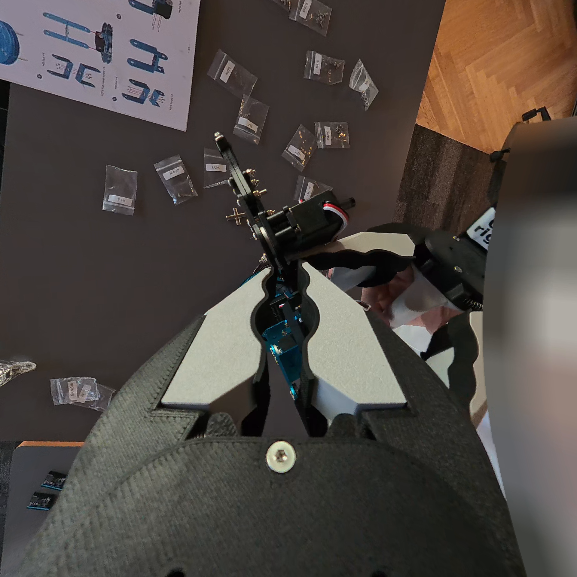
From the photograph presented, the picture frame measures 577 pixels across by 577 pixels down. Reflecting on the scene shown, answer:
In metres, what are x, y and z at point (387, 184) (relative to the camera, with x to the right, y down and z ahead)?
(0.181, -0.189, 0.443)

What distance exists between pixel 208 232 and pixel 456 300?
1.112ft

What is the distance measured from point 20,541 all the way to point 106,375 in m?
0.88

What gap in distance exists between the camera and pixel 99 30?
12.34 inches

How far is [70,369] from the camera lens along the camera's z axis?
0.36m

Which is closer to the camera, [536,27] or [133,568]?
[133,568]

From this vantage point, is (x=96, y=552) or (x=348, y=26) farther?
(x=348, y=26)

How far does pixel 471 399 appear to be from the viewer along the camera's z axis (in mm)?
120

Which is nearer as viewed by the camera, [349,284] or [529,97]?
[349,284]

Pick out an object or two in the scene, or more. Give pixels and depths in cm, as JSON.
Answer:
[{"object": "printed assembly sheet", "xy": [93, 56], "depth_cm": 31.8}, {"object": "black servo", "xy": [306, 221], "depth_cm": 13.2}, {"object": "dark table", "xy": [93, 281], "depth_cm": 35.6}]

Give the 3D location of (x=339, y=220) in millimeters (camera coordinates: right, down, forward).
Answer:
(28, -37, 133)

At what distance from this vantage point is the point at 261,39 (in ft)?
1.19

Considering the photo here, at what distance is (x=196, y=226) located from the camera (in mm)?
379

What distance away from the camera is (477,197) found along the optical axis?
5.682 ft

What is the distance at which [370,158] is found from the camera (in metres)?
0.43

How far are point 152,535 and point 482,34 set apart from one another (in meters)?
2.58

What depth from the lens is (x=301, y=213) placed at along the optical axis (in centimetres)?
13.3

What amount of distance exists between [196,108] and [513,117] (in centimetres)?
237.6
